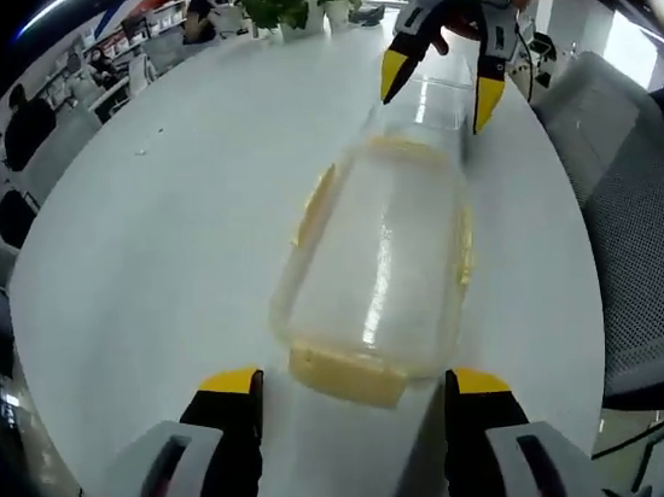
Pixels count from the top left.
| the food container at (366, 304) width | 12.3 cm |
